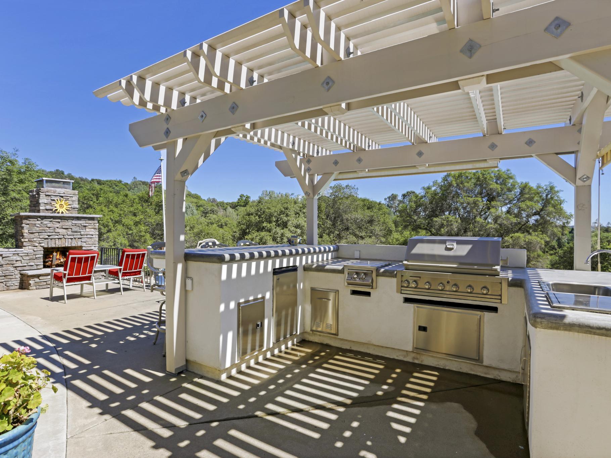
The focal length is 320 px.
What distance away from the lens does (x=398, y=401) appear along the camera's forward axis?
2635 millimetres

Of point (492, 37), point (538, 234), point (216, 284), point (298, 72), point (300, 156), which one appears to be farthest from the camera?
point (538, 234)

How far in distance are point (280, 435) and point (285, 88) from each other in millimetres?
2477

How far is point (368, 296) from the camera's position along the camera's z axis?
3678 millimetres

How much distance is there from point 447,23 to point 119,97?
3071 millimetres

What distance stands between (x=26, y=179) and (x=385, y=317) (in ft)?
63.0

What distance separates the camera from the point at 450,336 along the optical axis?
3.22 m

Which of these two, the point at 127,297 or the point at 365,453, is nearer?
the point at 365,453

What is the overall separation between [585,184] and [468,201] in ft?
42.0

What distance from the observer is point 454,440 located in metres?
2.13

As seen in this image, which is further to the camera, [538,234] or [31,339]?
[538,234]

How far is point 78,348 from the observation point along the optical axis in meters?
3.73

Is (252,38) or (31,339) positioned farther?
(31,339)

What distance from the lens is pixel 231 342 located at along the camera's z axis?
307 centimetres

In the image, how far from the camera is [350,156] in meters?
5.05

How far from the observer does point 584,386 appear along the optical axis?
167 cm

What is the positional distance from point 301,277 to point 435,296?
5.21ft

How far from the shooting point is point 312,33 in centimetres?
214

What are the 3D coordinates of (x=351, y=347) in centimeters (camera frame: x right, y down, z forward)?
(55, 141, 384)

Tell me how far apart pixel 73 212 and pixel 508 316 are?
32.0 feet

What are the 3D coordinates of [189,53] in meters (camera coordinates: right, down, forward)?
(-0.88, -1.34, 2.46)

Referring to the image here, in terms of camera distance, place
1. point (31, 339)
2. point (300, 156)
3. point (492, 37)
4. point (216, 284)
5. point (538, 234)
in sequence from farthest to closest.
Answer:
1. point (538, 234)
2. point (300, 156)
3. point (31, 339)
4. point (216, 284)
5. point (492, 37)

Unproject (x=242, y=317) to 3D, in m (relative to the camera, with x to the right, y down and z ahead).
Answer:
(-0.62, 0.88, 3.19)
